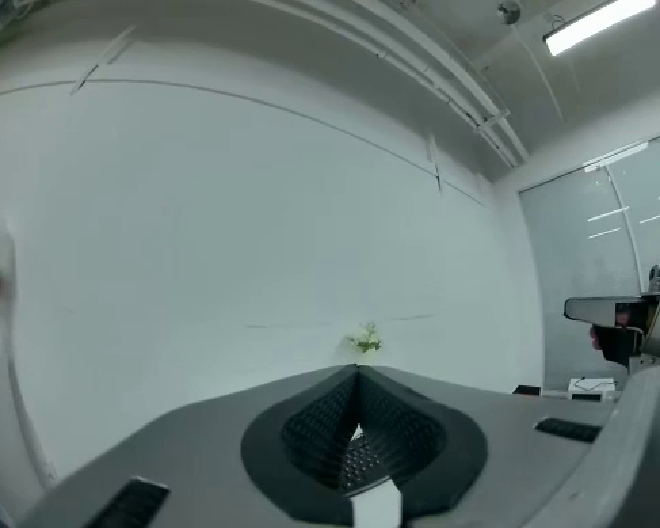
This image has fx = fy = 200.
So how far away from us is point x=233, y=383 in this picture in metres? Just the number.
0.68
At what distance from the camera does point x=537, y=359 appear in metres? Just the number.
1.51
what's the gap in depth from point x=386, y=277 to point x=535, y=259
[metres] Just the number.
0.60
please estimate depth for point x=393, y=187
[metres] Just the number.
1.24
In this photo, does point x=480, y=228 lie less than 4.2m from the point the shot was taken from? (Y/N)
Y
